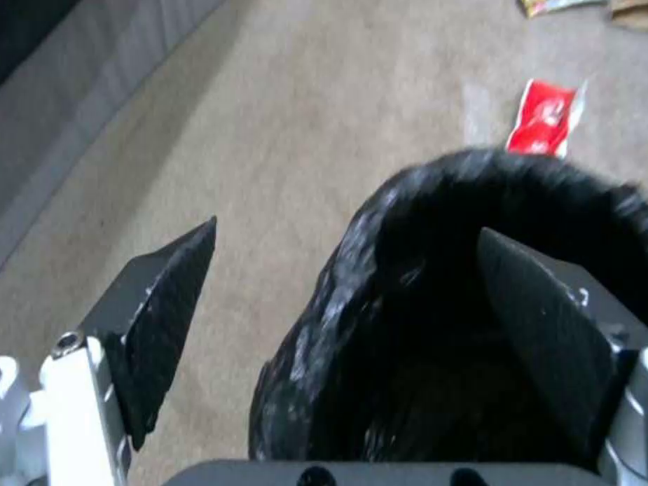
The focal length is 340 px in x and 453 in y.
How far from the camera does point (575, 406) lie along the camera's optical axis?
0.084 m

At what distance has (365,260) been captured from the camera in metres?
0.171

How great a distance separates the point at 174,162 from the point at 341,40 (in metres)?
0.368

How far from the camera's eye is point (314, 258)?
47.5 centimetres

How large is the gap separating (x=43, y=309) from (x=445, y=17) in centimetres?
80.2

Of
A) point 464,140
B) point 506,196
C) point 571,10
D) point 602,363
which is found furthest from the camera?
point 571,10

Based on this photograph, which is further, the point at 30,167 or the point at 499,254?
the point at 30,167

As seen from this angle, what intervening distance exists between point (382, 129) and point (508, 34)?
35.9 centimetres

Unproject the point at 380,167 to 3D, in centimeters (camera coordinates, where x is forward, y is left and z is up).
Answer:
(54.5, -9.1, 9.0)

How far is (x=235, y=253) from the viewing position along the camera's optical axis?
0.472m

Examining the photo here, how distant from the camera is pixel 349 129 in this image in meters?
0.576

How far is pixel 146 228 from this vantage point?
482 mm

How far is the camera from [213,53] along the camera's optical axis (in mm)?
643

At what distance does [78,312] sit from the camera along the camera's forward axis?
0.427 m

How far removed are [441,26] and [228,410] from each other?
67.4 cm

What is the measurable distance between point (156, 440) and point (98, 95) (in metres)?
0.404

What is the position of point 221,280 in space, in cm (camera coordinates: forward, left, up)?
(45.6, 13.7, -3.7)

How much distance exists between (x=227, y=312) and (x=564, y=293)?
0.401 meters

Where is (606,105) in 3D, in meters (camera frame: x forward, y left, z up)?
(0.629, -0.523, 0.191)

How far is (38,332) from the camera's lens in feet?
1.361

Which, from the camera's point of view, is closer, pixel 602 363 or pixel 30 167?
pixel 602 363

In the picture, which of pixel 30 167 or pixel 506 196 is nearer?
pixel 506 196

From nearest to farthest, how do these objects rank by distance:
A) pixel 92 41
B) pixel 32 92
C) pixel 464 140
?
1. pixel 32 92
2. pixel 92 41
3. pixel 464 140
